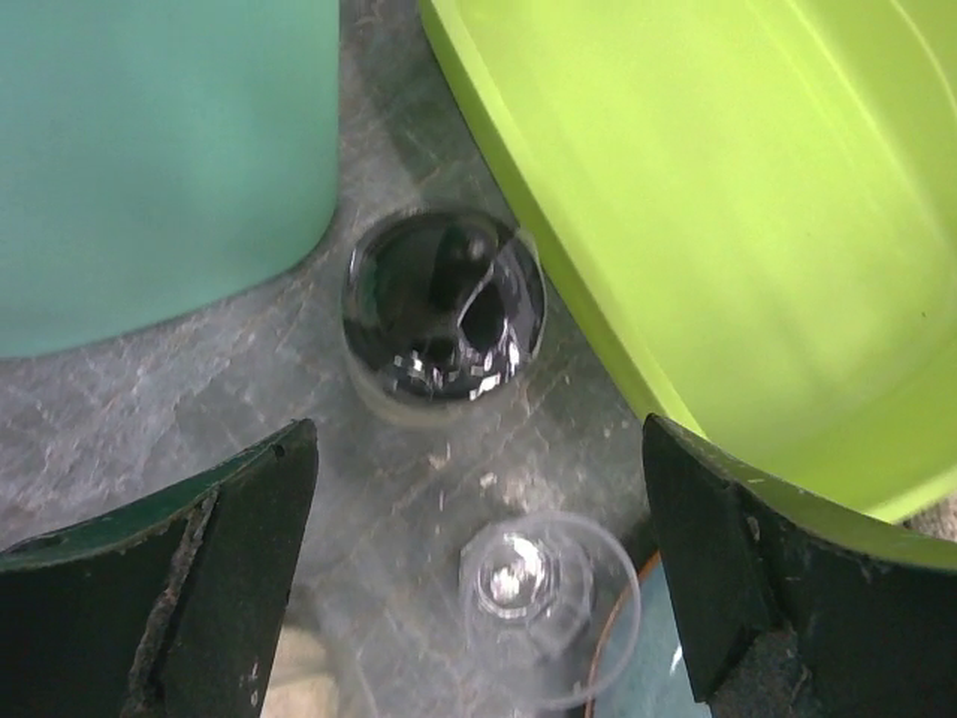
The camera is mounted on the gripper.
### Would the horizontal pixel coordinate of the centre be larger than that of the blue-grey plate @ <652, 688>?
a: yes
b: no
b

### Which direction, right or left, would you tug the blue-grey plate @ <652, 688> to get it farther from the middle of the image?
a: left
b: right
b

